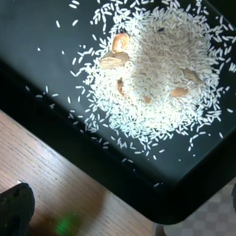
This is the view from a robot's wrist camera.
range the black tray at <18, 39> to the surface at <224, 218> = 28.4 centimetres.
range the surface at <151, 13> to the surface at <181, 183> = 16.9 centimetres.
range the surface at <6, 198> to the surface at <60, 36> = 15.7 centimetres.
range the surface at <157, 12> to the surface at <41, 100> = 13.7 centimetres.
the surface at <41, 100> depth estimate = 21.7 centimetres.
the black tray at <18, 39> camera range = 20.3 centimetres.
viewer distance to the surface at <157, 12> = 18.0 centimetres.
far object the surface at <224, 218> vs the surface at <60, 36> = The surface at <224, 218>.
